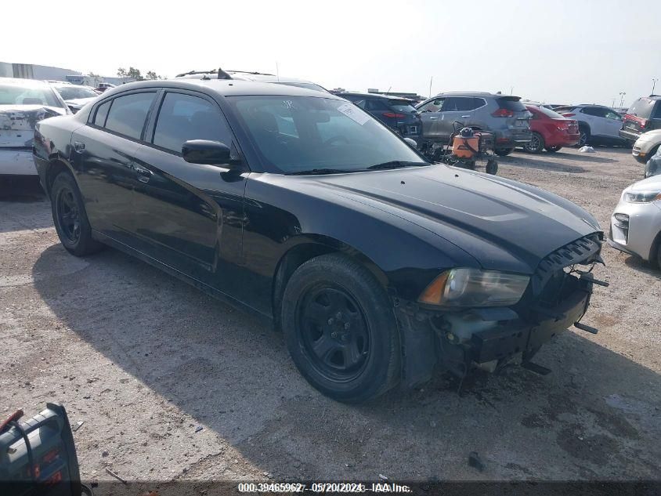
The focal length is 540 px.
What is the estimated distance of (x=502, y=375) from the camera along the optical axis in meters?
3.29

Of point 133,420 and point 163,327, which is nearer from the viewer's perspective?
point 133,420

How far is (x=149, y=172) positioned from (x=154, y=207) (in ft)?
0.82

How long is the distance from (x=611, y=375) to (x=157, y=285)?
3401 millimetres

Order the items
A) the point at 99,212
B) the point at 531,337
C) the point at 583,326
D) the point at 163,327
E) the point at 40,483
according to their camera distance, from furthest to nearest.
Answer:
the point at 99,212, the point at 163,327, the point at 583,326, the point at 531,337, the point at 40,483

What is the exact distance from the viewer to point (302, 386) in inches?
122

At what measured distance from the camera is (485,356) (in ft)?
8.06

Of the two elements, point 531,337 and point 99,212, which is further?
point 99,212

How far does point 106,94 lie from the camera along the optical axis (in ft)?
15.5

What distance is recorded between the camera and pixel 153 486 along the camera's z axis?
2322 mm

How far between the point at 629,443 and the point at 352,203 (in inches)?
72.6

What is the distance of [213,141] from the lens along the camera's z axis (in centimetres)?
340

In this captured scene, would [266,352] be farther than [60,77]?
No

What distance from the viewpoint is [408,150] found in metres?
4.23

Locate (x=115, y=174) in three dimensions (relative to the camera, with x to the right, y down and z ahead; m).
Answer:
(-1.66, -0.57, 4.20)

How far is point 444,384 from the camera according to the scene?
3.17 m

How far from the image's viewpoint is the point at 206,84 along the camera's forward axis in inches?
151

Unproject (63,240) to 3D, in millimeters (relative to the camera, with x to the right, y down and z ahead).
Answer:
(-2516, -74, 5115)

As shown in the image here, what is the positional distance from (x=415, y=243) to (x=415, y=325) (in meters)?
0.39

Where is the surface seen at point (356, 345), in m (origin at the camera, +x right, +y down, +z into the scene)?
(0.14, 0.51, 2.84)

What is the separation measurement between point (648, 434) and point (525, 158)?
1305 centimetres

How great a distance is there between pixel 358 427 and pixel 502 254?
1.12 metres

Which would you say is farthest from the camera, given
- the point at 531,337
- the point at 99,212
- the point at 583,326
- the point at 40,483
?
the point at 99,212
